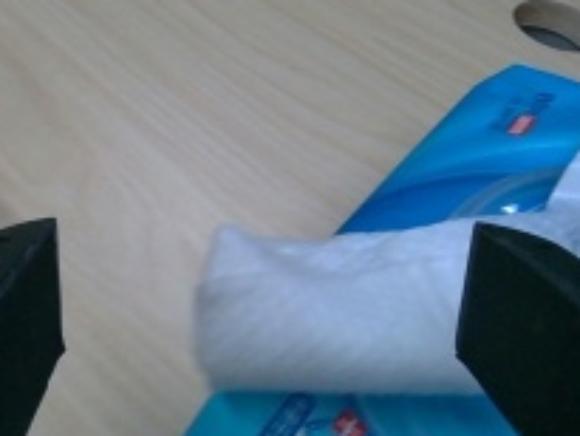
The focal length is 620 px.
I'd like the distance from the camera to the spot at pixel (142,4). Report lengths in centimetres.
Somewhere near 32.5 centimetres.
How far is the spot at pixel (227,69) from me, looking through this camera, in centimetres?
It's roughly 30.2 centimetres from the lens.
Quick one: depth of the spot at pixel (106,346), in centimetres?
Roughly 20.2 centimetres from the viewpoint.
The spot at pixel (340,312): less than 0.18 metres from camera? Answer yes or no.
yes
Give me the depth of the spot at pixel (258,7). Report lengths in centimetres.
Roughly 33.9 centimetres from the viewpoint.
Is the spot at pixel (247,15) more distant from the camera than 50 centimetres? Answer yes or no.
no
